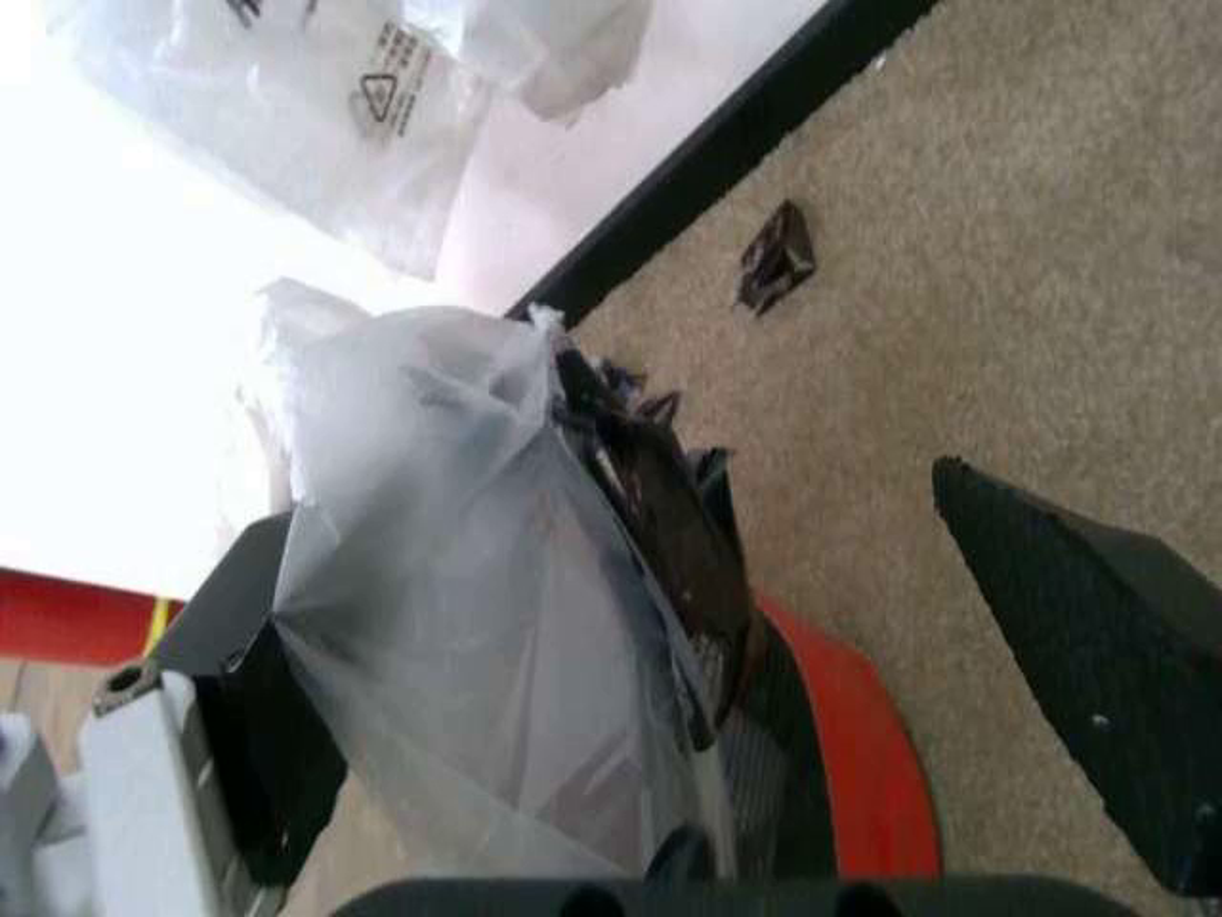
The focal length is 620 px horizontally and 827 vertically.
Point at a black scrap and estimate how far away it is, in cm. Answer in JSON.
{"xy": [778, 262], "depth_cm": 41.5}
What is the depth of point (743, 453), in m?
0.413
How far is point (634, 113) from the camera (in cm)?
41.9
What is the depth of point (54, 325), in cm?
46.4
